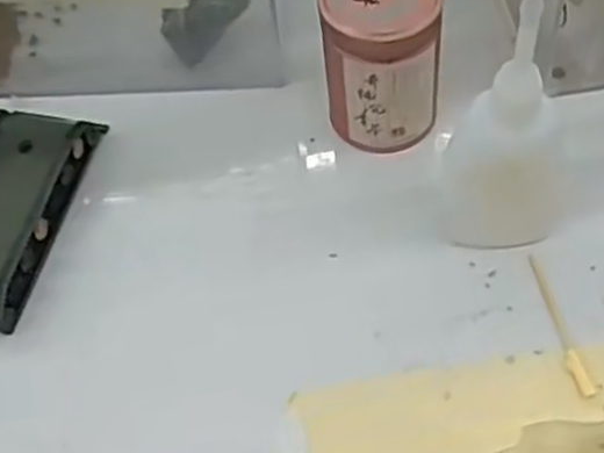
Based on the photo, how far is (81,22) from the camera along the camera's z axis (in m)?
0.404

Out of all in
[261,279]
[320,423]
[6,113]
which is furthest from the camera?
[6,113]

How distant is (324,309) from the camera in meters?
0.318

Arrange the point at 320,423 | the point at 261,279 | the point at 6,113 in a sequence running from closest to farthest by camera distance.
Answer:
the point at 320,423 < the point at 261,279 < the point at 6,113

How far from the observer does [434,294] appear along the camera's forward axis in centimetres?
31.5

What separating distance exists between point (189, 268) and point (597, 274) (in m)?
0.155

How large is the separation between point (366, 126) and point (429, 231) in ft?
0.159

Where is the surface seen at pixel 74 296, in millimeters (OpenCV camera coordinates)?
(-85, 27, 337)

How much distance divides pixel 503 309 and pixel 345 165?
0.090 meters

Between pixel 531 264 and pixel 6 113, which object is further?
pixel 6 113

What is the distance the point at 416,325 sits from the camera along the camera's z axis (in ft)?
1.014

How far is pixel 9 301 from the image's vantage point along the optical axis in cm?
32.0

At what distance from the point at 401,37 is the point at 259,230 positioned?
3.72 inches

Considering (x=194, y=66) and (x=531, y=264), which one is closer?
(x=531, y=264)

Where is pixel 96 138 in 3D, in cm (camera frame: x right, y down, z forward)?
(-8.3, -3.5, 36.4)

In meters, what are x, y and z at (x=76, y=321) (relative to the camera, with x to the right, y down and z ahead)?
(-0.084, 0.036, 0.332)

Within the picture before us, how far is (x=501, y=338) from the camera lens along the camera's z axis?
30.1cm

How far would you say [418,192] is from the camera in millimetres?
338

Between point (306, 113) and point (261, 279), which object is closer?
point (261, 279)

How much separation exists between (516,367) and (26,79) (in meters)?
0.242

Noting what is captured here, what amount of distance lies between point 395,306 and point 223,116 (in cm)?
11.7

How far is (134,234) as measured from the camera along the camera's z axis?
13.78 inches

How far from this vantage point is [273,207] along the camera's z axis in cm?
34.8
